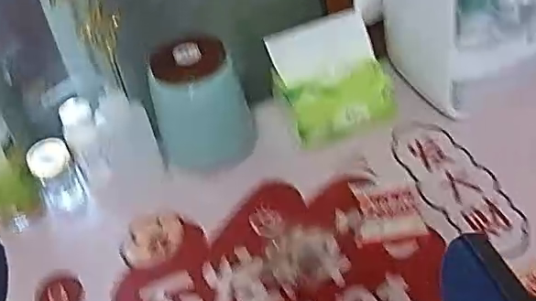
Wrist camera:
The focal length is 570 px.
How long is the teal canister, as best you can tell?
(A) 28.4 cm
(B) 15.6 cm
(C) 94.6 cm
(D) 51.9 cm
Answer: B
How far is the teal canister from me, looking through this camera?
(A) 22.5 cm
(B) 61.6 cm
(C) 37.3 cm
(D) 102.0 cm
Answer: B
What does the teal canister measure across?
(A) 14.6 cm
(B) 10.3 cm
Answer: B
